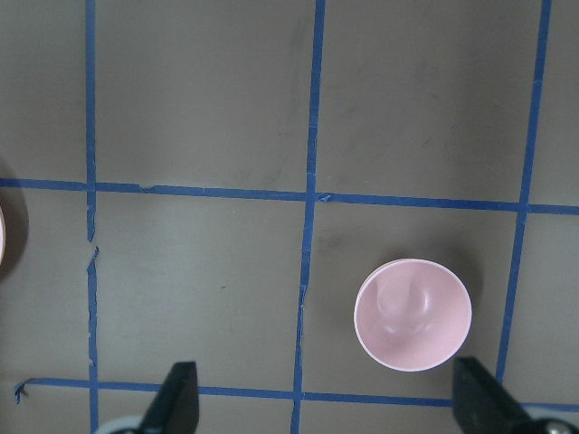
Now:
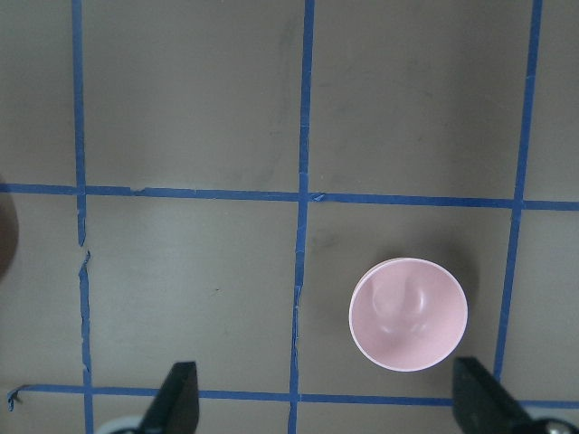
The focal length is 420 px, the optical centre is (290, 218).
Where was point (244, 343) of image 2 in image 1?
[249, 340]
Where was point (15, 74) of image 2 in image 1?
[28, 71]
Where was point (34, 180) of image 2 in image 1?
[45, 176]
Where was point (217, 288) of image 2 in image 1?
[223, 286]
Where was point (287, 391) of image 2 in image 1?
[290, 389]
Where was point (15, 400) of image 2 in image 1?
[22, 394]
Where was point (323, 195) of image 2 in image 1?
[330, 196]
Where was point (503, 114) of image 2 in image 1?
[510, 118]
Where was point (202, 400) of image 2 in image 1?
[205, 397]
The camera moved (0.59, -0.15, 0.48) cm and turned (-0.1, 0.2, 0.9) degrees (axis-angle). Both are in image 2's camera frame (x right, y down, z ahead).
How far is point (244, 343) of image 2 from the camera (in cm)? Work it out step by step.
In image 1: (249, 340)
Lens distortion: small
Without the rotation = (249, 340) rotated by (0.1, -0.2, -0.9) degrees = (249, 340)
Parallax in x = 249 - 244 = 5 px, too small to triangulate
Depth ≈ 48.5 cm
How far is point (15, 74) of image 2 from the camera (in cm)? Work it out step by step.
In image 1: (28, 71)
Lens distortion: small
Without the rotation = (28, 71) rotated by (0.1, -0.2, -0.9) degrees = (24, 74)
Parallax in x = 24 - 15 = 9 px, too small to triangulate
Depth ≈ 44.2 cm
